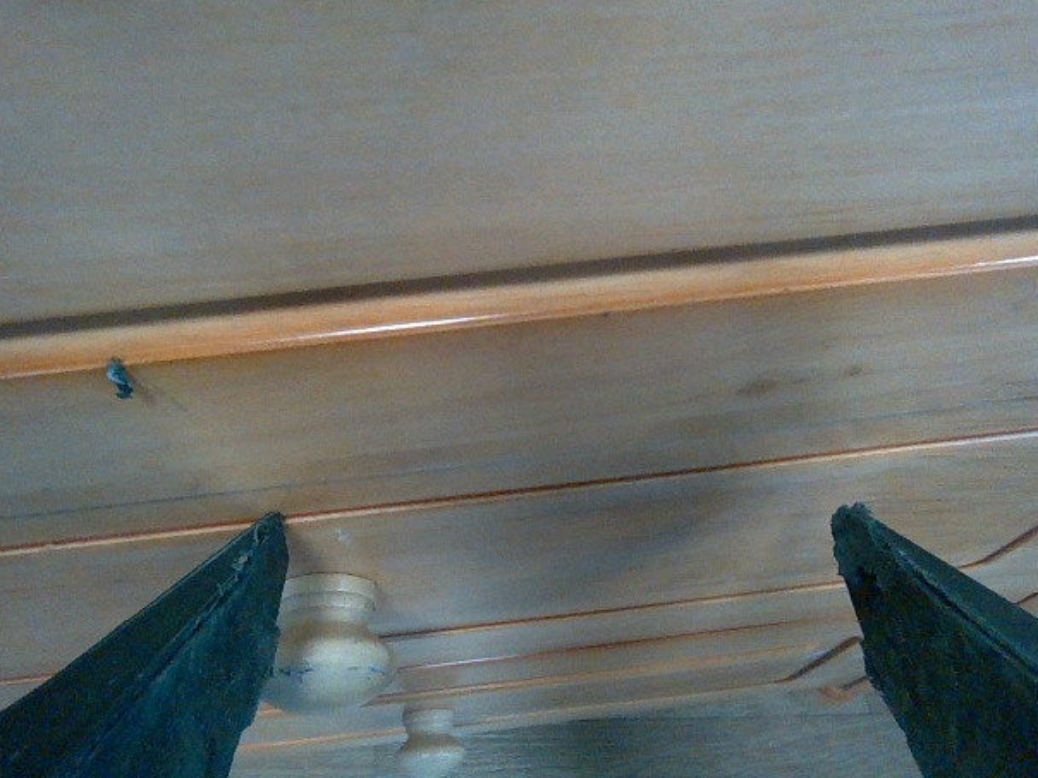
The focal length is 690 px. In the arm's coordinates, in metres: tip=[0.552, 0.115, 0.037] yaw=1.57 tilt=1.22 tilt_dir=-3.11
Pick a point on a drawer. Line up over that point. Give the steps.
Drawer: pixel (631, 540)
Going straight down, the gripper lands at: (547, 527)
Offset right in the picture ≈ 0.014 m
Offset up in the picture ≈ 0.005 m
Picture right, in the arm's axes = (cos(yaw), sin(yaw)) = (cos(1.57), sin(1.57)) = (0.001, 1.000)
Picture up, in the arm's axes = (-sin(yaw), cos(yaw)) = (-1.000, 0.001)
Move = offset right * picture right + offset up * picture up = 0.014 * (0.001, 1.000) + 0.005 * (-1.000, 0.001) = (-0.005, 0.014) m
Target = tip + move = (0.552, 0.115) + (-0.005, 0.014) = (0.547, 0.129) m
Distance to move = sqrt((-0.005)^2 + 0.014^2) = 0.015 m
Lined up to begin with (within 0.02 m)? 0.015 < 0.02, so yes
